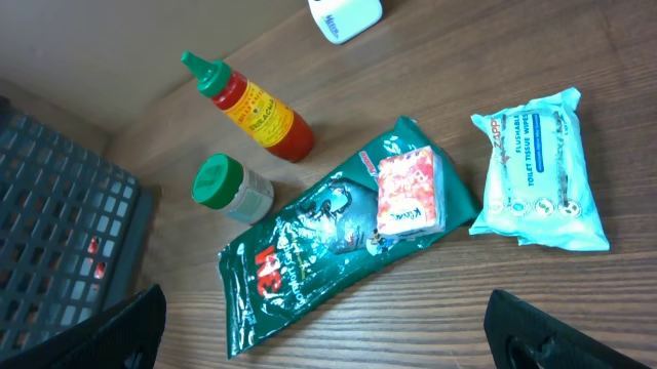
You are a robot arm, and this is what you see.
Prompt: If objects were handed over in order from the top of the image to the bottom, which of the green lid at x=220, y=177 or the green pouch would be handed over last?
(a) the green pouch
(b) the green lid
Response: (a) the green pouch

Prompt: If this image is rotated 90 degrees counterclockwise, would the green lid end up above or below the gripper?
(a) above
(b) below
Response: (b) below

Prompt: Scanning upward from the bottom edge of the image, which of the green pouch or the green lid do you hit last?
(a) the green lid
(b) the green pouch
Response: (a) the green lid

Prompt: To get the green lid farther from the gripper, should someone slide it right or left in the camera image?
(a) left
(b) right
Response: (a) left

